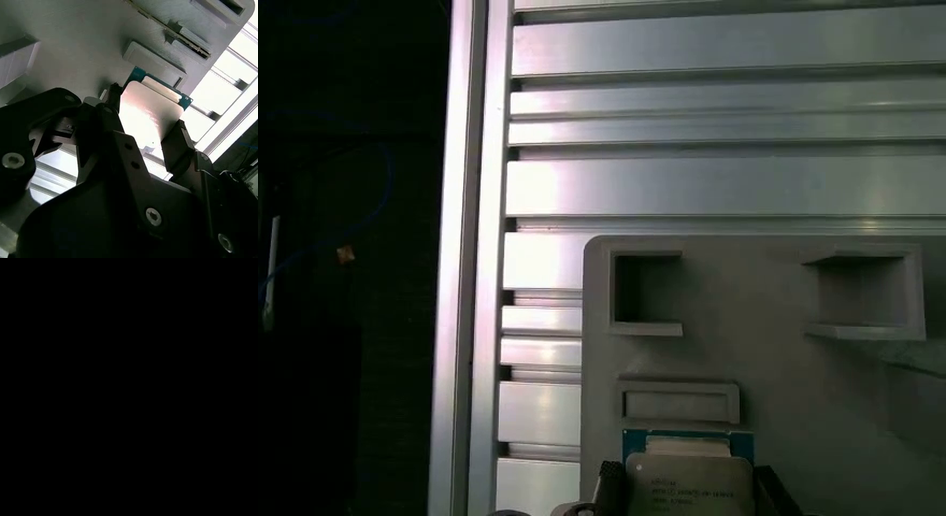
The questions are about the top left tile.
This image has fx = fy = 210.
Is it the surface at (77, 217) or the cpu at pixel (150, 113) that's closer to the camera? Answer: The surface at (77, 217), by the look of it.
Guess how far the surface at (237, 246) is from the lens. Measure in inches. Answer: Estimated at 2.8 inches.
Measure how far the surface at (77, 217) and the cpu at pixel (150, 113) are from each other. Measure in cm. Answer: 10.3 centimeters or so.
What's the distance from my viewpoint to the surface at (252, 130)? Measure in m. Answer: 1.169 meters from the camera.
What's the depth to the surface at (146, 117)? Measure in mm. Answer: Maybe 154 millimeters.
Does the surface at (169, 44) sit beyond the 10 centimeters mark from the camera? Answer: Yes.
